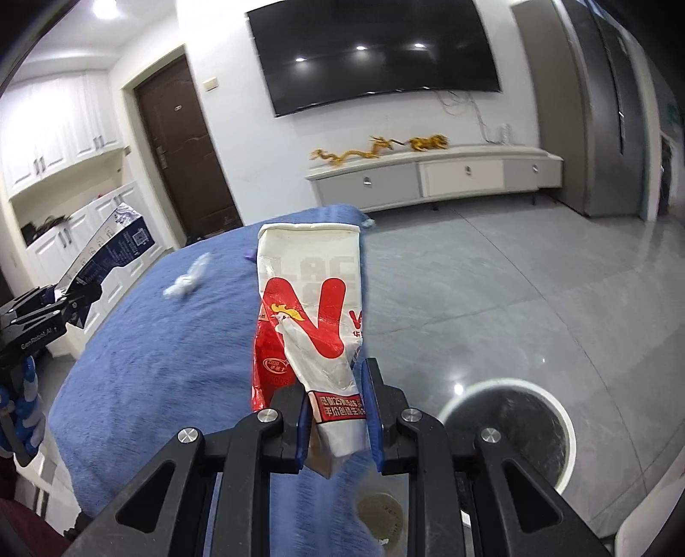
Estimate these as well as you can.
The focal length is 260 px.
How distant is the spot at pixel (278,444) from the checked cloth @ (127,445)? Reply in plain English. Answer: There isn't a checked cloth in this view.
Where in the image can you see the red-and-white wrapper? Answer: (315,317)
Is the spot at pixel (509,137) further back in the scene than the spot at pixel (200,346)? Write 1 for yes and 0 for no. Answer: 1
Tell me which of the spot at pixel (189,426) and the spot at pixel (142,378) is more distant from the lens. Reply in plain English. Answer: The spot at pixel (142,378) is deeper.
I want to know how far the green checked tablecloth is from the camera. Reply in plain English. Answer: The camera can't see the green checked tablecloth from here.
